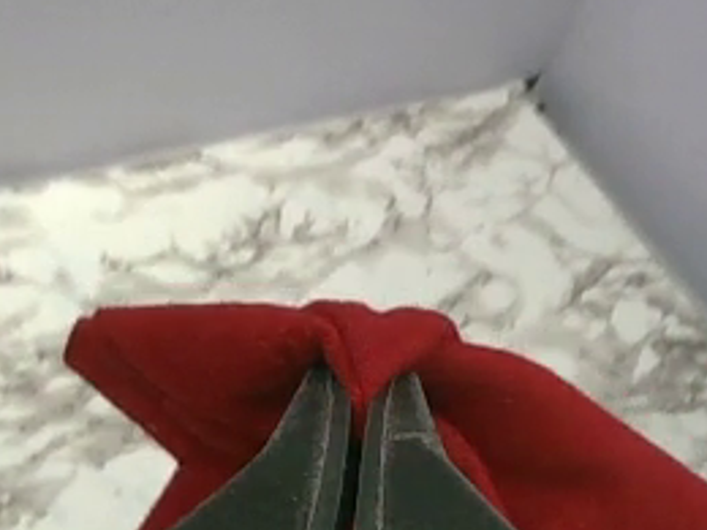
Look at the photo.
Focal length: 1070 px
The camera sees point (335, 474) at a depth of 104mm.
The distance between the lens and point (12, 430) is 665mm.
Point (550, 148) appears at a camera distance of 995mm.
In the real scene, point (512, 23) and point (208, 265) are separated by 379mm, point to point.
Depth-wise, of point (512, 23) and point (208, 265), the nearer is point (208, 265).
